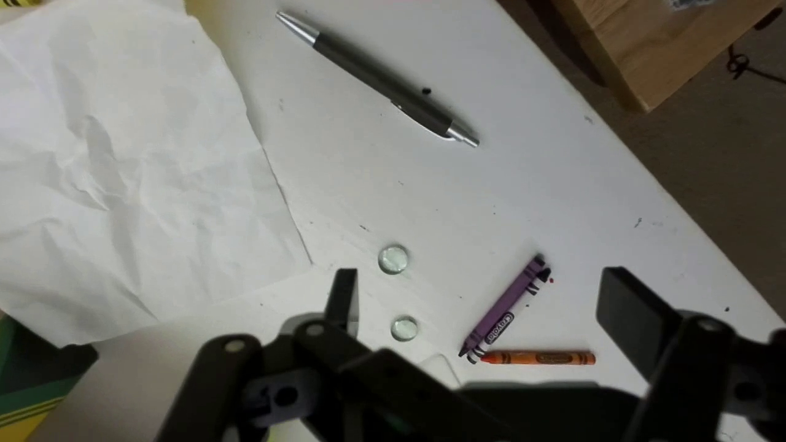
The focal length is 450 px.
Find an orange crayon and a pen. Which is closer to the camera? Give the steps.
Orange crayon: at (540, 358), depth ~ 33.6 cm
Pen: at (387, 79), depth ~ 26.2 cm
Depths: 26.2 < 33.6
Answer: pen
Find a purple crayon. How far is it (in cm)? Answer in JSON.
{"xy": [503, 304], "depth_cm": 31.8}
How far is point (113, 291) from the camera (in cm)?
28.7
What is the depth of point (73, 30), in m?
0.219
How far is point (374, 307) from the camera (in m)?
0.315
